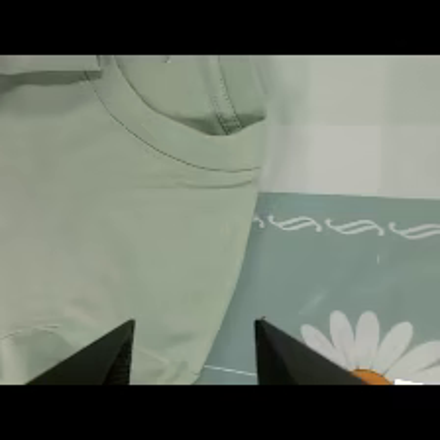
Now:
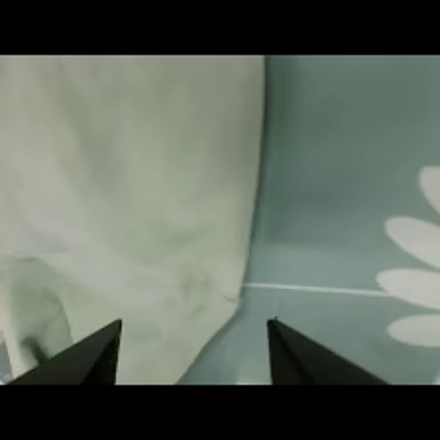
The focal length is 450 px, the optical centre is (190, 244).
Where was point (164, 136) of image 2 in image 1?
[172, 274]
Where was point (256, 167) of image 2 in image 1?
[223, 301]
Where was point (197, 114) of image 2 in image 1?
[195, 268]
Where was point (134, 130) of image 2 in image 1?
[153, 267]
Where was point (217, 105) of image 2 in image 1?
[208, 266]
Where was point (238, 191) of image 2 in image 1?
[210, 311]
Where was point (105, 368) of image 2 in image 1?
on the gripper
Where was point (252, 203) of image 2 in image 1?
[217, 319]
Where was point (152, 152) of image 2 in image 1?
[161, 280]
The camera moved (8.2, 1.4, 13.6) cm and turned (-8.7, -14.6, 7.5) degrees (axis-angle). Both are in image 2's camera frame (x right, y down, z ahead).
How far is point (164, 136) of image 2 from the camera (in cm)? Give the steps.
In image 1: (172, 274)
Lens distortion: small
With the camera's turn undone = (172, 274) rotated by (8.7, 14.6, -7.5) degrees = (288, 200)
Parallax in x = 288 − 164 = 124 px
Pixels from centre = 288 − 190 = 98 px
Depth = (focal length × move right − pixels from centre × move ahead) ÷ parallax = (450 × 8.2 − 98 × 13.6) ÷ 124 = (3690 − 1332.8) ÷ 124 = 2357.2 ÷ 124 = 19.0 cm
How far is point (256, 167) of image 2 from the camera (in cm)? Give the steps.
In image 1: (223, 301)
Lens distortion: small
With the camera's turn undone = (223, 301) rotated by (8.7, 14.6, -7.5) degrees = (345, 221)
Parallax in x = 345 − 256 = 89 px
Pixels from centre = 345 − 190 = 155 px
Depth = (focal length × move right − pixels from centre × move ahead) ÷ parallax = (450 × 8.2 − 155 × 13.6) ÷ 89 = (3690 − 2108) ÷ 89 = 1582 ÷ 89 = 17.8 cm
